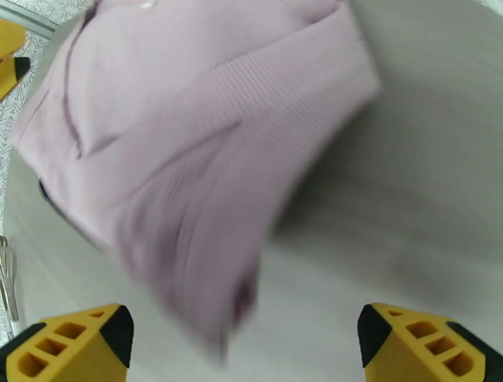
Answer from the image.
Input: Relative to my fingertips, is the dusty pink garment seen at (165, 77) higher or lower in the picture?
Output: higher
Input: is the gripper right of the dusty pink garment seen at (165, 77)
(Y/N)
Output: Y
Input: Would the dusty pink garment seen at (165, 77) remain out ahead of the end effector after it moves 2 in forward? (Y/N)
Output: Y
